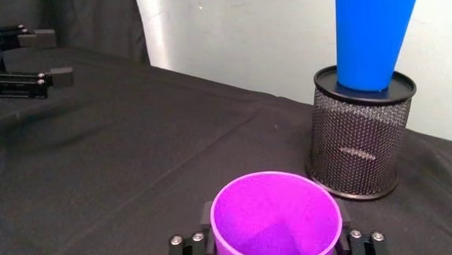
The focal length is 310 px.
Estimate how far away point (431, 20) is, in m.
0.583
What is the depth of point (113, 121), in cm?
41.3
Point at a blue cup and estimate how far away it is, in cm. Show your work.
Pixel: (376, 35)
Edges: (335, 36), (404, 36)
Size in pixels = 404 - 335 = 69 px
Actual size ≈ 5.1 cm
Depth = focal length · actual size / size in pixels = 310 · 5.1 / 69 = 22.9 cm
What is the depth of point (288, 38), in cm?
76.1
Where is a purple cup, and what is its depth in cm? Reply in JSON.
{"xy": [276, 223], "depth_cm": 16.4}
